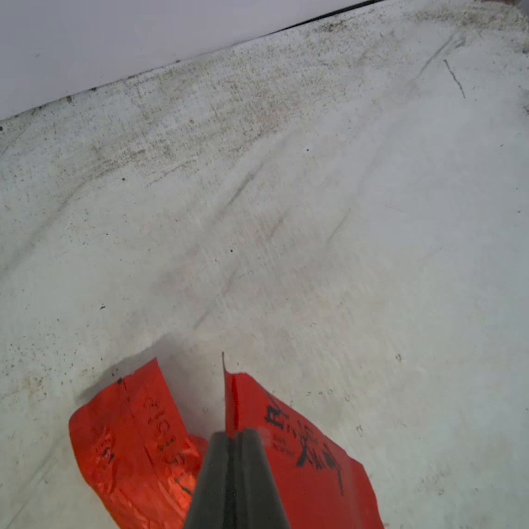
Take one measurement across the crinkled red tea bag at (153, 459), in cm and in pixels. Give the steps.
True size ≈ 5.4 cm
Opposite edges: (97, 494), (193, 435)
Apparent size = √((193 - 97)² + (494 - 435)²) = 113 px
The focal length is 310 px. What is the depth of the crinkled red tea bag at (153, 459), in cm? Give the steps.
Distance = focal length · true size / apparent size = 310 · 5.4 / 113 = 14.8 cm
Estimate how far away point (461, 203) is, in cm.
22.8
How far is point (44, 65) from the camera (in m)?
0.21
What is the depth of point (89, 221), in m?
0.21
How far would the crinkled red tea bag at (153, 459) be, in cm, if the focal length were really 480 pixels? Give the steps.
Distance = focal length · true size / apparent size = 480 · 5.4 / 113 = 22.9 cm
